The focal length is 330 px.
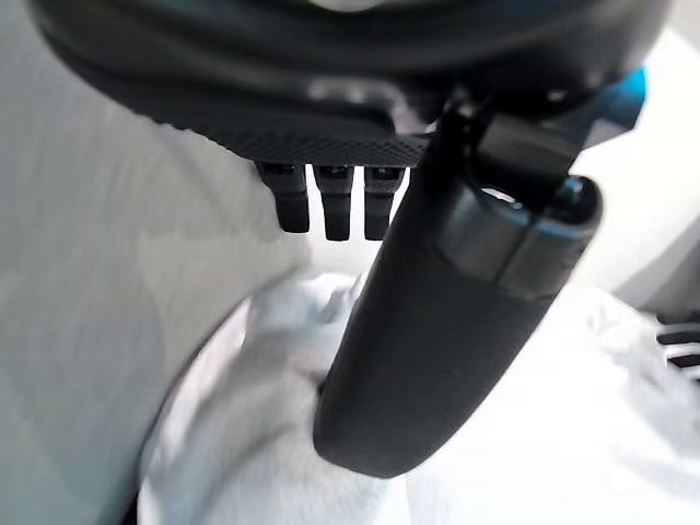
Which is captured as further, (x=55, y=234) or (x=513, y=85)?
(x=55, y=234)

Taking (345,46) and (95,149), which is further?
(95,149)

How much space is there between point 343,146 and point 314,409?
0.298 feet

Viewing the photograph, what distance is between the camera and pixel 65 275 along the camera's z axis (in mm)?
82

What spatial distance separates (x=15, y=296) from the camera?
7.2 centimetres

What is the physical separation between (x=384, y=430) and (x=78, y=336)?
3.39 inches

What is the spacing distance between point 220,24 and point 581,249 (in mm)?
62

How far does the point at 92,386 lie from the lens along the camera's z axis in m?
0.095

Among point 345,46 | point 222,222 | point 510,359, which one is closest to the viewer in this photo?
point 345,46

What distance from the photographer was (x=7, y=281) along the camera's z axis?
0.230ft

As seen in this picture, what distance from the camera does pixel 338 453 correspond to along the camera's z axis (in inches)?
4.13

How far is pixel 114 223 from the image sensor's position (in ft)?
0.302

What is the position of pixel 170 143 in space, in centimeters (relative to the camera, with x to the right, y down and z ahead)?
(-6.2, -4.2, 10.6)

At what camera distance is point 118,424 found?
0.106 meters

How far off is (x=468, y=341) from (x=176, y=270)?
102 mm

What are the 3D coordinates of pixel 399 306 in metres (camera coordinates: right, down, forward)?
(0.007, 0.006, 0.067)

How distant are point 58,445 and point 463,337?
11.0 centimetres

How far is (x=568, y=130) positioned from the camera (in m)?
0.048

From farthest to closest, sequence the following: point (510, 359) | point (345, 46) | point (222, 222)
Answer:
1. point (222, 222)
2. point (510, 359)
3. point (345, 46)

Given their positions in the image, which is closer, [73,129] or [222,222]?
[73,129]

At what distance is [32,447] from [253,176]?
11.8cm

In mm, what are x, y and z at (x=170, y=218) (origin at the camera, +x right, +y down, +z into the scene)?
(-65, -19, 111)

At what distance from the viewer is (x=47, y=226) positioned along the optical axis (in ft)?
0.249
